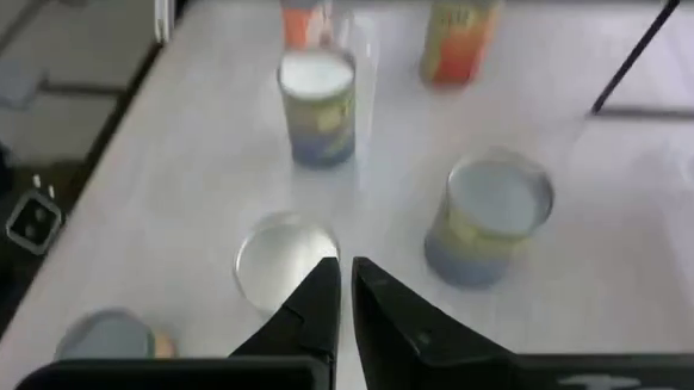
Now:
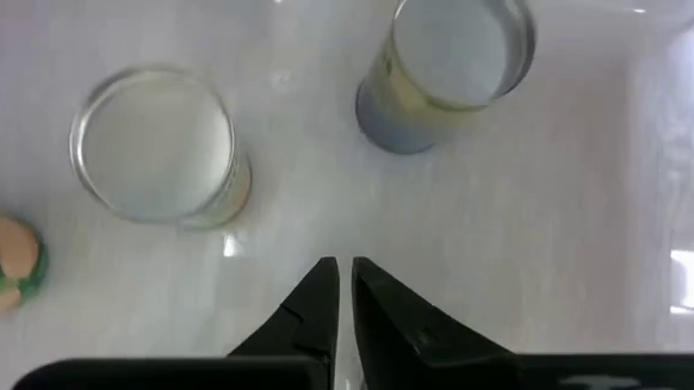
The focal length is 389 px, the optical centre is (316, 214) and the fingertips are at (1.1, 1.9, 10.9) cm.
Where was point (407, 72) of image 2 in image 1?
[459, 211]
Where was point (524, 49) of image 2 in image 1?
[545, 193]
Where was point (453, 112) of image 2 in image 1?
[500, 241]
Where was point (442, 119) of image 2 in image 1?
[494, 249]
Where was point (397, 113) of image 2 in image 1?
[458, 248]
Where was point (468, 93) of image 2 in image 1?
[509, 226]
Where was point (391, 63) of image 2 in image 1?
[448, 211]
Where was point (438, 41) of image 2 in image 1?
[481, 193]
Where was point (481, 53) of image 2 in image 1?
[514, 200]
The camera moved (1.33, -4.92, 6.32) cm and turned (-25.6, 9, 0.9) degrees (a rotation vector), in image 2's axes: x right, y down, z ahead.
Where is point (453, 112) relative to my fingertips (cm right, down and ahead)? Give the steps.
Same point in image 1: (500, 241)
Lens distortion: small
Corrected for the turn = (500, 241) rotated by (25.6, -9, -0.9) degrees = (438, 61)
Disparity in y = 61 - 112 = -51 px
Pixels from centre = 61 - 214 = -153 px
Depth = (focal length · move down - pixels from centre · move ahead) / disparity = (389 · (-4.92) - (-153) · 6.32) / (-51) = (-1913.88 - (-966.96)) / (-51) = -946.92 / (-51) = 18.6 cm
Right of the camera = (x - centre x) · depth / focal length = (453 - 316) · 18.6 / 389 = 6.6 cm
Down from the camera = (y - centre y) · depth / focal length = (112 - 214) · 18.6 / 389 = -4.9 cm
From the fingertips = (right, down, depth) - fingertips = (6.6, -4.9, 18.6) - (1.1, 1.9, 10.9) = (5.5, -6.8, 7.7) cm
Between the fingers? no
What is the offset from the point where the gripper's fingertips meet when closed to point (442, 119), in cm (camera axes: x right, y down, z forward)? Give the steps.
Same point in image 1: (494, 249)
Lens distortion: small
Corrected for the turn = (494, 249) rotated by (25.6, -9, -0.9) degrees = (431, 69)
Disparity in y = 69 - 119 = -50 px
Pixels from centre = 69 - 214 = -145 px
Depth = (focal length · move down - pixels from centre · move ahead) / disparity = (389 · (-4.92) - (-145) · 6.32) / (-50) = (-1913.88 - (-916.4)) / (-50) = -997.48 / (-50) = 19.9 cm
Right of the camera = (x - centre x) · depth / focal length = (442 - 316) · 19.9 / 389 = 6.4 cm
Down from the camera = (y - centre y) · depth / focal length = (119 - 214) · 19.9 / 389 = -4.9 cm
From the fingertips = (right, down, depth) - fingertips = (6.4, -4.9, 19.9) - (1.1, 1.9, 10.9) = (5.3, -6.8, 9.0) cm
Between the fingers? no
